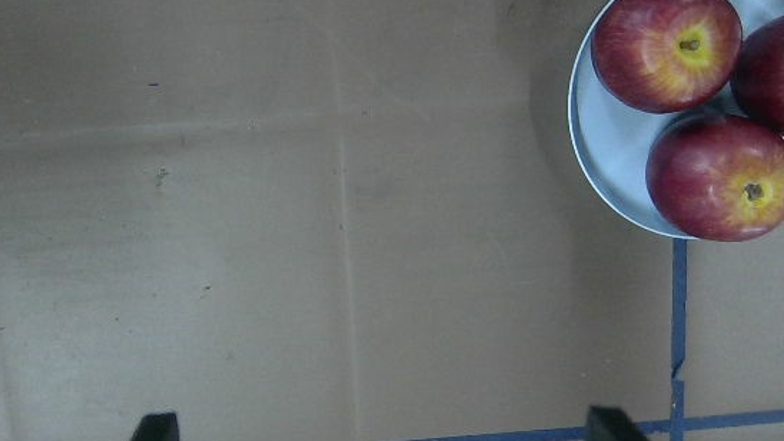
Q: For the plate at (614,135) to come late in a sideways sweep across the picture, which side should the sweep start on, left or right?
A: left
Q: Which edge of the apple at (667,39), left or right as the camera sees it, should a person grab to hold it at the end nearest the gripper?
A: left
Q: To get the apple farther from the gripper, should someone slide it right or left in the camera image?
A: right
